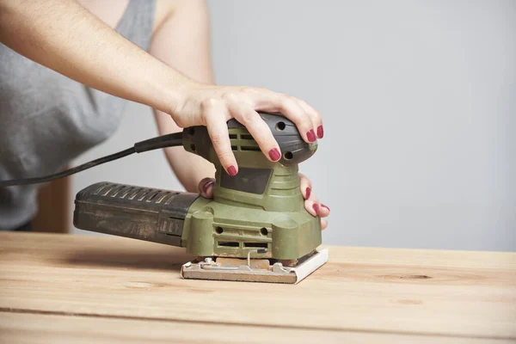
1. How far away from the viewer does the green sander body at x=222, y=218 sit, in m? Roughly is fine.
roughly 0.89 metres
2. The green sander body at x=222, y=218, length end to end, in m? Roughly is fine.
roughly 0.21 metres
